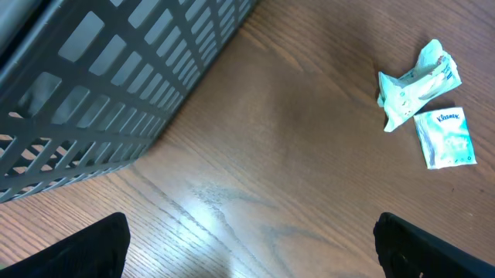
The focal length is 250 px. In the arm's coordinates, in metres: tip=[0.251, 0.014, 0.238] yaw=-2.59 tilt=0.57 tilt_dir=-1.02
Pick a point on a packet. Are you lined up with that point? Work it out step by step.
Packet: at (407, 92)
Going straight down, the gripper lands at: (248, 185)
Error right in the image ≈ 0.193 m
Error up in the image ≈ 0.116 m
Image right, in the arm's axes = (cos(yaw), sin(yaw)) = (cos(-2.59), sin(-2.59)) = (-0.852, -0.524)
Image up, in the arm's axes = (-sin(yaw), cos(yaw)) = (0.524, -0.852)
Move = error right · image right + error up · image up = 0.193 · (-0.852, -0.524) + 0.116 · (0.524, -0.852) = (-0.104, -0.200) m
New position = tip + move = (0.251, 0.014) + (-0.104, -0.200) = (0.147, -0.186) m
Distance to move = √((-0.104)² + (-0.200)²) = 0.225 m
Lined up (within 0.02 m)? 0.225 ≥ 0.02, so no
